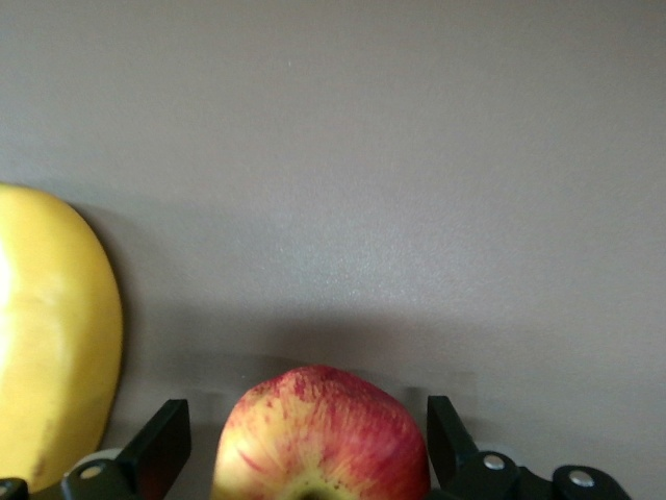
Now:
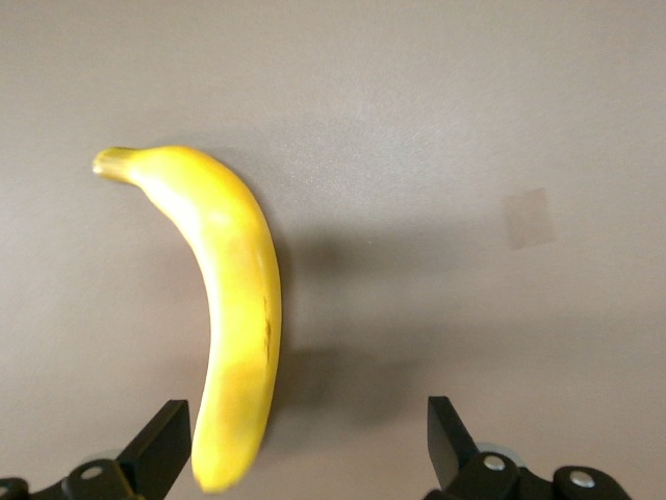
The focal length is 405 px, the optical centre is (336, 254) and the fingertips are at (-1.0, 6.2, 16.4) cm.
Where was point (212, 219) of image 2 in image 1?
[28, 290]
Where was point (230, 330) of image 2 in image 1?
out of view
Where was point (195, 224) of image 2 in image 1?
[6, 292]
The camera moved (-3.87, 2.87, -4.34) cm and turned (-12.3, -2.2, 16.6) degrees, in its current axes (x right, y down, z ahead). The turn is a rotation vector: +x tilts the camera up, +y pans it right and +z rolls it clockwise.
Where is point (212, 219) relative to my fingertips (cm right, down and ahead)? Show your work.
In image 1: (28, 290)
Lens distortion: small
With the camera's turn undone = (28, 290) rotated by (12.3, 2.2, -16.6) degrees = (67, 285)
Parallax in x = 67 − 212 = -145 px
Pixels from centre = 67 − 336 = -269 px
Depth = (focal length × move right − pixels from centre × move ahead) ÷ parallax = (405 × (-3.87) − (-269) × (-4.34)) ÷ (-145) = (-1567.35 − 1167.46) ÷ (-145) = -2734.81 ÷ (-145) = 18.9 cm
Right of the camera = (x − centre x) × depth ÷ focal length = (212 − 336) × 18.9 ÷ 405 = -5.8 cm
Down from the camera = (y − centre y) × depth ÷ focal length = (219 − 254) × 18.9 ÷ 405 = -1.6 cm
Offset = (right, down, depth) − fingertips = (-5.8, -1.6, 18.9) − (-1.0, 6.2, 16.4) = (-4.8, -7.8, 2.5) cm
Between the fingers? no
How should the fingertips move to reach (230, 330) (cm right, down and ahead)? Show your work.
In image 1: out of view, so can't triangulate
Depth by eye ≈ 19.0 cm
Right of the camera = (x − centre x) × depth ÷ focal length = (230 − 336) × 19.0 ÷ 405 = -5.0 cm
Down from the camera = (y − centre y) × depth ÷ focal length = (330 − 254) × 19.0 ÷ 405 = 3.6 cm
Offset = (right, down, depth) − fingertips = (-5.0, 3.6, 19.0) − (-1.0, 6.2, 16.4) = (-4.0, -2.6, 2.6) cm
Between the fingers? no
